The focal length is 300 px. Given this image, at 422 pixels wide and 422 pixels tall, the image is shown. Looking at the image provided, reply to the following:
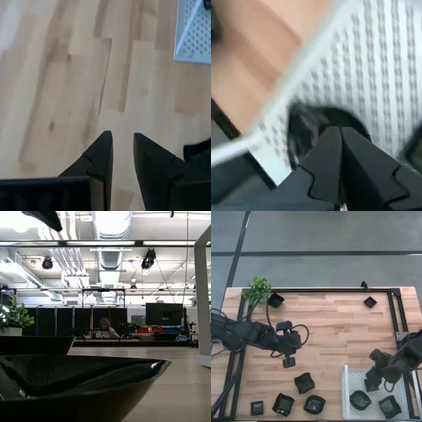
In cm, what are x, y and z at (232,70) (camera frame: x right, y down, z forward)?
(-9.6, -4.0, 34.2)

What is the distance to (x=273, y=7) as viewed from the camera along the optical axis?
0.974 feet

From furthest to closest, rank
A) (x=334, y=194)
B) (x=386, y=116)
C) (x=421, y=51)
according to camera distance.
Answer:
(x=386, y=116) → (x=421, y=51) → (x=334, y=194)

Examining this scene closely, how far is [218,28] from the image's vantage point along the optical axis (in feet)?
1.084

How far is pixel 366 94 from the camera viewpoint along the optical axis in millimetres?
259

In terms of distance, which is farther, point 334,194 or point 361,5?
point 361,5

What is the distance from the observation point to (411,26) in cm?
22.9

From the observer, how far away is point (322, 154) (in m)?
0.083

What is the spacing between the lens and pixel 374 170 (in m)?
0.074

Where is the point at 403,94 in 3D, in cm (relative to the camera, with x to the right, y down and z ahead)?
(7.0, -0.9, 24.2)

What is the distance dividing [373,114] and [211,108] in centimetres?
21.0

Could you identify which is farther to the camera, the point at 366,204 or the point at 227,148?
the point at 227,148

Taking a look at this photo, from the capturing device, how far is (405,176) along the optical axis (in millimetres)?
71

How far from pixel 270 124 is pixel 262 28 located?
10.2cm

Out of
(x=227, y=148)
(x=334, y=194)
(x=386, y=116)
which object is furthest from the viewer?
(x=227, y=148)

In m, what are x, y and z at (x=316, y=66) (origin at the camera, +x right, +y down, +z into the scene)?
(0.000, -0.037, 0.281)

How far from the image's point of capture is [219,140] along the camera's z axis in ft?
1.215

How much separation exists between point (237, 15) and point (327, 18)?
115 millimetres

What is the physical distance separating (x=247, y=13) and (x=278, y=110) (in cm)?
10.9

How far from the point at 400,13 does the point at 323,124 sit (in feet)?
0.351

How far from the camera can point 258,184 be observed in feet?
1.129

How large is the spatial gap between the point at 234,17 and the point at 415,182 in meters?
0.305

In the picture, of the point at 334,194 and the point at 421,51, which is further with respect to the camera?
the point at 421,51
